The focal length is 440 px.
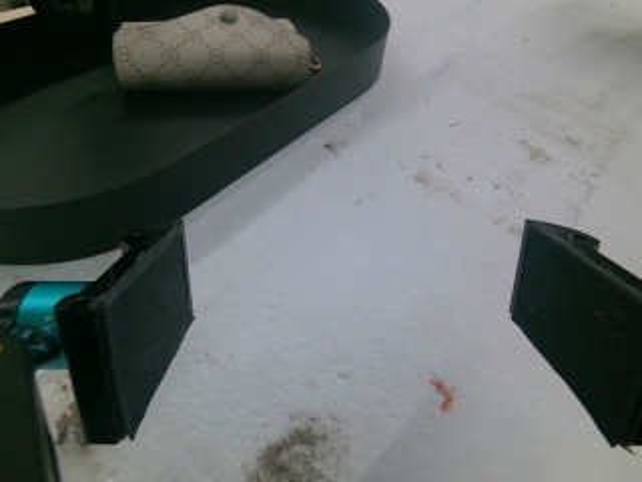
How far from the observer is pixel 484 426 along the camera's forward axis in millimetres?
142

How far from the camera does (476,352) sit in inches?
6.28

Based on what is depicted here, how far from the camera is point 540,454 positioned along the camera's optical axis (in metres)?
0.137

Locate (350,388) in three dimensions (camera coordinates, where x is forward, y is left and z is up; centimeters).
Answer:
(14.6, -1.0, -4.9)

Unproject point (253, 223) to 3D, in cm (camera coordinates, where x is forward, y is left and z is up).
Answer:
(19.2, 3.0, 0.8)

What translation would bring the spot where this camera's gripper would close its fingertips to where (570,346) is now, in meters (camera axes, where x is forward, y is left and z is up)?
(-0.027, -0.042, -0.013)

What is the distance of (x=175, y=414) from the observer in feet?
0.443

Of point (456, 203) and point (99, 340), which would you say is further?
point (456, 203)

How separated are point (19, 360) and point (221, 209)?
139 mm

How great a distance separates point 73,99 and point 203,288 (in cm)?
15.5

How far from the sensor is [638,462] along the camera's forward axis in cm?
13.9

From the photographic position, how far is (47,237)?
0.158m

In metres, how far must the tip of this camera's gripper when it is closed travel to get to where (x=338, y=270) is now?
0.066

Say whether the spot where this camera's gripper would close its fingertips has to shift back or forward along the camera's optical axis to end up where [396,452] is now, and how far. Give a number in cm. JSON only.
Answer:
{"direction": "forward", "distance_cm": 2.0}

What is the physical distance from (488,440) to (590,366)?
7.1 cm

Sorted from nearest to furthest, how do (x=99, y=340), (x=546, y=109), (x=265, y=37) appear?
1. (x=99, y=340)
2. (x=265, y=37)
3. (x=546, y=109)

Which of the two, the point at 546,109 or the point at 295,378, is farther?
the point at 546,109

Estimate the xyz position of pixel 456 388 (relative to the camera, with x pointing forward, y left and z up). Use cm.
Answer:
(15.0, -4.6, -5.1)

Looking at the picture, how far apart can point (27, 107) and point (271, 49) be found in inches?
5.43

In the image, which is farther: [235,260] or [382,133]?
[382,133]

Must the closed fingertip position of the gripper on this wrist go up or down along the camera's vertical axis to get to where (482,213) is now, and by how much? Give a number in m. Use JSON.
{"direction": "up", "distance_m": 0.020}

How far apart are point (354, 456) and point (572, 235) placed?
0.291ft

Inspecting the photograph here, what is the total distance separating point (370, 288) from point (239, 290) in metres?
0.051

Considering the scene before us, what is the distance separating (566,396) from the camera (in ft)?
0.497

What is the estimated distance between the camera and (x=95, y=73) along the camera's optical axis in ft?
0.859

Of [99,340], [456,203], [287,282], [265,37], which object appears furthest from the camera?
[265,37]

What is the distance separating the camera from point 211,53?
0.238 metres
